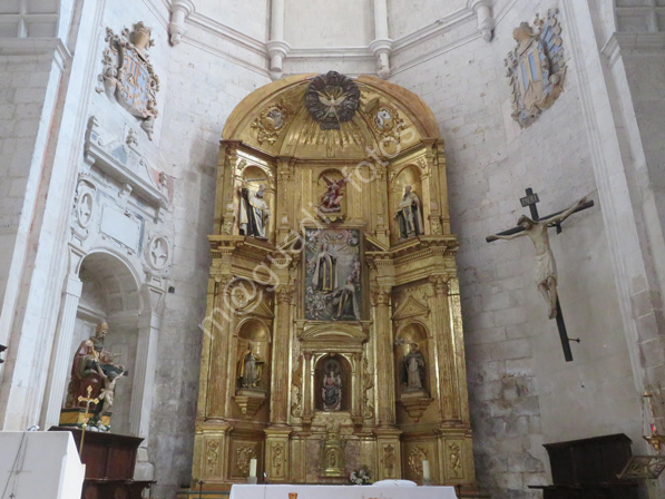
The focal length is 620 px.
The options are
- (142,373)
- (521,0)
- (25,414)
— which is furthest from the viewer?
(521,0)

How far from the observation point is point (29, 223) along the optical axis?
7.91 m

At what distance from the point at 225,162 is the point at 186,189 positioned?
0.95m

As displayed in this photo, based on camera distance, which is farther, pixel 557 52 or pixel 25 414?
pixel 557 52

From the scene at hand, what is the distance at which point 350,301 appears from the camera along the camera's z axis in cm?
1210

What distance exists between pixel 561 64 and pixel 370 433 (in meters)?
7.22

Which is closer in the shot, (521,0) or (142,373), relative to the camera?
(142,373)

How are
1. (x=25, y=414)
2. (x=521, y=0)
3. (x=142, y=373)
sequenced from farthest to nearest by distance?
1. (x=521, y=0)
2. (x=142, y=373)
3. (x=25, y=414)

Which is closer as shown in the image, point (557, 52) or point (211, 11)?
point (557, 52)

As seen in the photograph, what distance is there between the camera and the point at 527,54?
1164 centimetres

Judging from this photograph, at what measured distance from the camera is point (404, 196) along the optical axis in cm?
1259

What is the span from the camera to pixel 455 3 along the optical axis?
14.3 meters

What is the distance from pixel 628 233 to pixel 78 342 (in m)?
8.39

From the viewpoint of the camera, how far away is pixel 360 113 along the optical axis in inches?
530

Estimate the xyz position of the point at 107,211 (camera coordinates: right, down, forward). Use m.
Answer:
(-3.71, -0.63, 10.04)

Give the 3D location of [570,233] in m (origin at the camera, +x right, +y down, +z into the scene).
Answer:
(3.74, -0.26, 9.88)

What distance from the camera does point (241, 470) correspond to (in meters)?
10.7

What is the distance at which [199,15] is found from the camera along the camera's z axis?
1363 centimetres

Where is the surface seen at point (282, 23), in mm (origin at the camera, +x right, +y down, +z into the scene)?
(-1247, -5600, 15224)

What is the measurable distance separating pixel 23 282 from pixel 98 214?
2345mm

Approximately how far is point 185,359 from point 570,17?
873 cm

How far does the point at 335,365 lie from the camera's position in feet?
38.8

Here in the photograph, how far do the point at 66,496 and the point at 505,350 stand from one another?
8.39m
